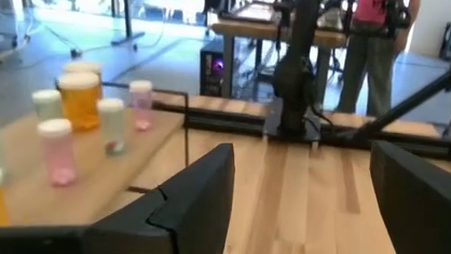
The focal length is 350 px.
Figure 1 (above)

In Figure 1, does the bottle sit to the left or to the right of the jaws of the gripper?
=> left
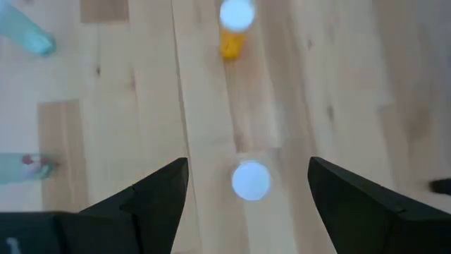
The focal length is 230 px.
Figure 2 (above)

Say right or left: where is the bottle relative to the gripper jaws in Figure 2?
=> left
